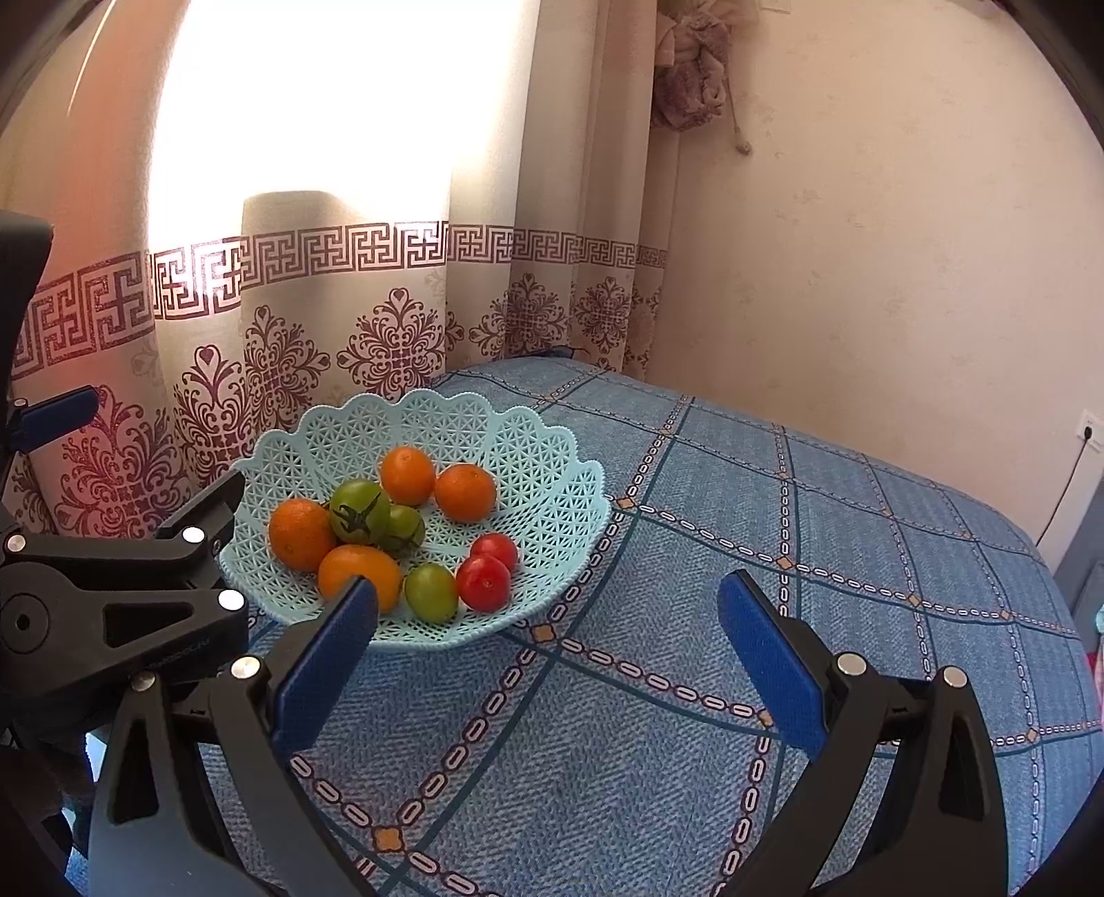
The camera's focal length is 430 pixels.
> In this image, is the red tomato at <481, 577> narrower than 5 cm? Write 1 for yes and 0 for no.
1
> Camera-to-blue checked bedcover range? Roughly is fine.
15 cm.
> Of the green fruit at <431, 586> and the pale blue lattice basket, which sits deeper in the scene?
The pale blue lattice basket.
